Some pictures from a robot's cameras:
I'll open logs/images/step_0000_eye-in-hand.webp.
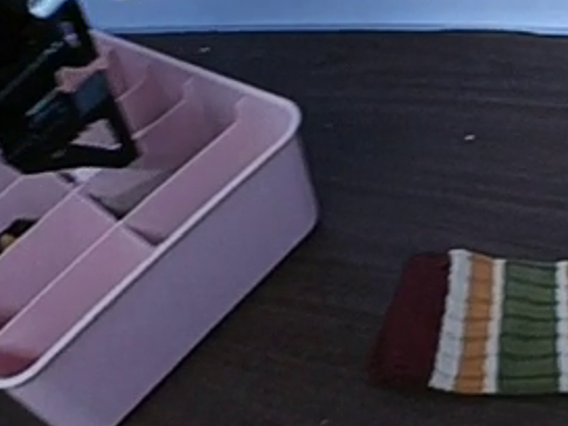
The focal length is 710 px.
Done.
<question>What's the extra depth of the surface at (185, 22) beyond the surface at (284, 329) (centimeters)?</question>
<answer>34.1 centimetres</answer>
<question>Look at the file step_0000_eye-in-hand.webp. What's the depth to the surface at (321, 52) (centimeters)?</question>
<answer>61.3 centimetres</answer>
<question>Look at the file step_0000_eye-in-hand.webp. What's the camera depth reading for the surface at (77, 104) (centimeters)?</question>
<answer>34.6 centimetres</answer>
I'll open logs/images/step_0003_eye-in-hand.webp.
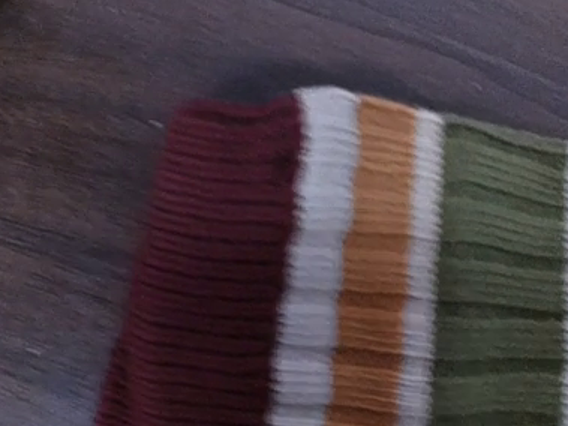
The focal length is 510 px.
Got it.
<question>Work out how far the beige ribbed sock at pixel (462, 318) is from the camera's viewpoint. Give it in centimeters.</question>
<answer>9.6 centimetres</answer>
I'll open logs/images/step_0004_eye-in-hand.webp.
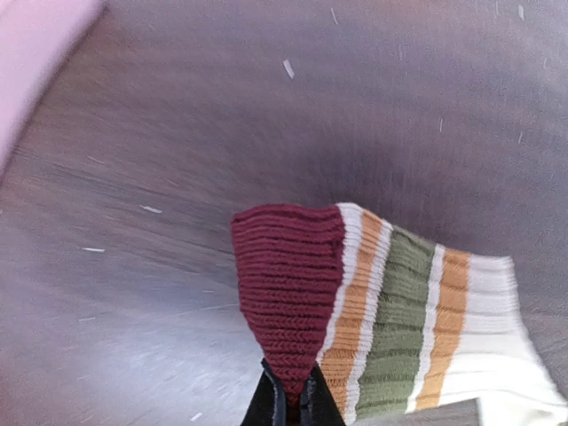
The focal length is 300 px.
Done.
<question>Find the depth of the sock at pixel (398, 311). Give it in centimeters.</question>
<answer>14.0 centimetres</answer>
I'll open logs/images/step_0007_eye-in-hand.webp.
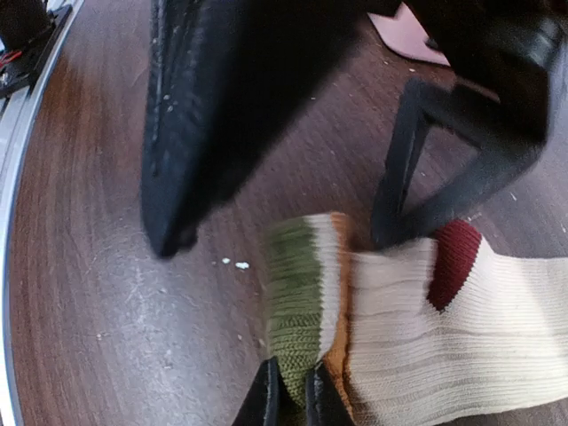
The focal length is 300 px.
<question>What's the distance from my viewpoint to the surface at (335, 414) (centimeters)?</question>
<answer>5.9 centimetres</answer>
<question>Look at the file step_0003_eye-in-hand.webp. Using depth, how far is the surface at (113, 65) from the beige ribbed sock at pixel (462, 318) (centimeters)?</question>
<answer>10.1 centimetres</answer>
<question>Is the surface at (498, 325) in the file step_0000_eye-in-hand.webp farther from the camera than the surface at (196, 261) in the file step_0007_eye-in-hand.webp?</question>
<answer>yes</answer>
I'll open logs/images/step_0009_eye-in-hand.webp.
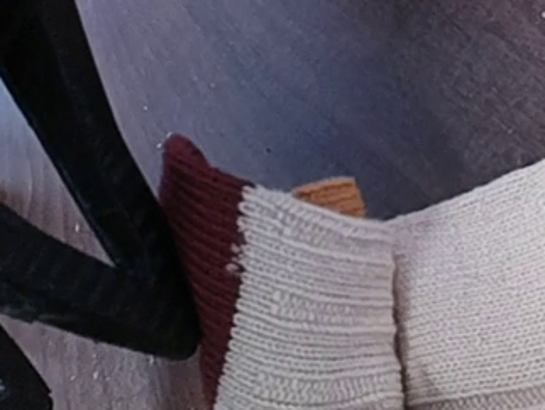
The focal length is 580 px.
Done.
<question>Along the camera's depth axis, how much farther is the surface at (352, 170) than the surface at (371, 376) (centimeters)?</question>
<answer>4.0 centimetres</answer>
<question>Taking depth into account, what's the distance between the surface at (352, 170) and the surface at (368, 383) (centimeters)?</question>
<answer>5.6 centimetres</answer>
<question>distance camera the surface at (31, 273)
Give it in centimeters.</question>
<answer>7.2 centimetres</answer>
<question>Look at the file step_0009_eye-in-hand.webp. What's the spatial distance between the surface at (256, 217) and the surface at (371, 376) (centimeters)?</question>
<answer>3.3 centimetres</answer>
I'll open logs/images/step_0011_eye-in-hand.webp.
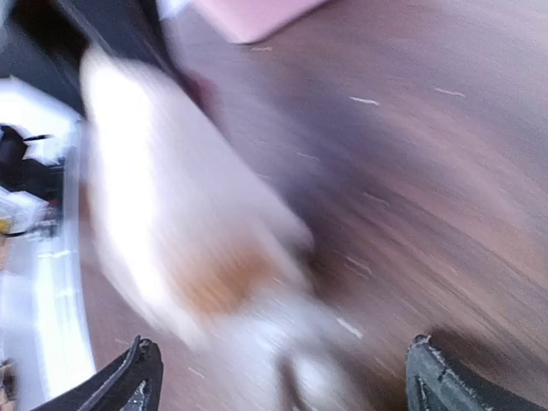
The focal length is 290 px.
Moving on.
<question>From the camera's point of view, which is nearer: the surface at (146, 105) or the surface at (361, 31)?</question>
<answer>the surface at (146, 105)</answer>
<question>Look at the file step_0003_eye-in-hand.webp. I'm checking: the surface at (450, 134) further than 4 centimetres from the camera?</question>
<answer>yes</answer>
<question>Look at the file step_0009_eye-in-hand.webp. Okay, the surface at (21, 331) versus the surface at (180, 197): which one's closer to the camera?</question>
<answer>the surface at (180, 197)</answer>
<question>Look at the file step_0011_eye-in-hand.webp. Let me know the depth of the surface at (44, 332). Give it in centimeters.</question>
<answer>26.6 centimetres</answer>
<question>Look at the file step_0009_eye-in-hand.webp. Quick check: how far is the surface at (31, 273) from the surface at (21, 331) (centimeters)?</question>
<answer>19.7 centimetres</answer>
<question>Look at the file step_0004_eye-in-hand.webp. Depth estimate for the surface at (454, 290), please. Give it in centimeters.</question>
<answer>14.8 centimetres</answer>
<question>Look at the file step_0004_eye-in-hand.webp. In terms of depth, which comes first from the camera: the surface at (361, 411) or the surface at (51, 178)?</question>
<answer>the surface at (361, 411)</answer>
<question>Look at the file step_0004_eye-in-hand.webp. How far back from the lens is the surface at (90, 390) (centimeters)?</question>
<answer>15.5 centimetres</answer>
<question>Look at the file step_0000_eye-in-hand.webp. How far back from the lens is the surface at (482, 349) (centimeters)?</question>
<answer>35.2 centimetres</answer>
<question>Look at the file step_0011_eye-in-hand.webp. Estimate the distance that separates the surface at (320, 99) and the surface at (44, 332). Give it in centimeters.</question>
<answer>41.6 centimetres</answer>
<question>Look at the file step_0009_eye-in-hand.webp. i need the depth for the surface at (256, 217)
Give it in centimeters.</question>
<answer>9.2 centimetres</answer>
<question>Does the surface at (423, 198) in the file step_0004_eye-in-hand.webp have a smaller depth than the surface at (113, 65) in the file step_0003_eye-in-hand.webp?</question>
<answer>no</answer>
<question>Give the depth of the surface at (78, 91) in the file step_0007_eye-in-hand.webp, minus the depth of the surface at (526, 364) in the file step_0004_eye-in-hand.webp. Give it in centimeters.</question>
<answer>3.6 centimetres</answer>
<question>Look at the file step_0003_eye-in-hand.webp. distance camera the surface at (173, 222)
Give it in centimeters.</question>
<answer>9.8 centimetres</answer>
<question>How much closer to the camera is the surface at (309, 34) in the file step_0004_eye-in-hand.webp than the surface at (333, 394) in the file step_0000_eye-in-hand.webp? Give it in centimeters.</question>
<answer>19.0 centimetres</answer>
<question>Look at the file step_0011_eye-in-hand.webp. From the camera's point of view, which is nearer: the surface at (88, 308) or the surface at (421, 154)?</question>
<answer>the surface at (421, 154)</answer>
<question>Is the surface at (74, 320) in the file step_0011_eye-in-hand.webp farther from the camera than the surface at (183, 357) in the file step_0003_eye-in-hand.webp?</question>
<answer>yes</answer>
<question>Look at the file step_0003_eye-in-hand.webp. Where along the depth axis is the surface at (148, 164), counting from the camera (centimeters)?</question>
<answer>11.5 centimetres</answer>
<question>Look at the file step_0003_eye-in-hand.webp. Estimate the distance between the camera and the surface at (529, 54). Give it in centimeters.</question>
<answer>11.3 centimetres</answer>
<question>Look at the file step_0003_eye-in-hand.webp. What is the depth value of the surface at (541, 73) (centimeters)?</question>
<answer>11.2 centimetres</answer>
